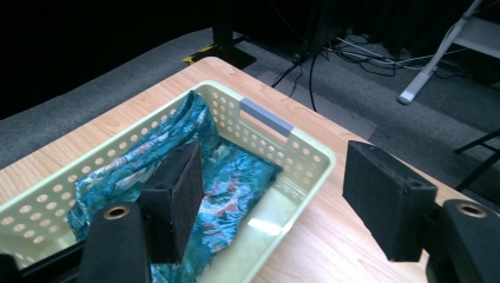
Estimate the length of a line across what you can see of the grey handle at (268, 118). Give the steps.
Actual span: about 7.5 cm
Edge pixels: (240, 102), (289, 131)
Span in the image = sqrt((289 - 240)^2 + (131 - 102)^2) = 57 px
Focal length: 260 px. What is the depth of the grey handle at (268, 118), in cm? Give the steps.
Distance = focal length * actual span / span in the image = 260 * 7.5 / 57 = 34.2 cm
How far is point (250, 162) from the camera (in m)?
0.345
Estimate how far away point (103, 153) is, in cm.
28.0
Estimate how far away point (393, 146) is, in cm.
126.7
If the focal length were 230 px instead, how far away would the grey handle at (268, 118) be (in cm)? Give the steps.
Distance = focal length * actual span / span in the image = 230 * 7.5 / 57 = 30.3 cm
